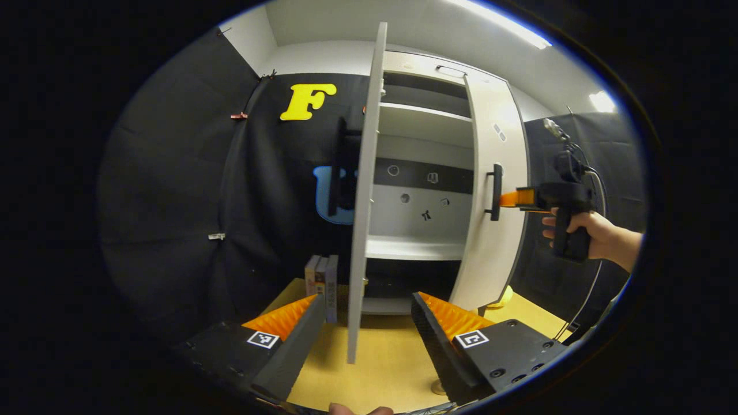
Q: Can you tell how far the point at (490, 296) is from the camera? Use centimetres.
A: 41.1 centimetres
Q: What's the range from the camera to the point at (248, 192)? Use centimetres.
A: 76.2 centimetres
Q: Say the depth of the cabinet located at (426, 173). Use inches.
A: 28.2 inches
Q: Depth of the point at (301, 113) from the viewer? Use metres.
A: 0.807 metres
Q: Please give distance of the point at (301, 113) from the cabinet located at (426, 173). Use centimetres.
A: 73.1 centimetres
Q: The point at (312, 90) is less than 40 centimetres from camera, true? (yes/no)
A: No
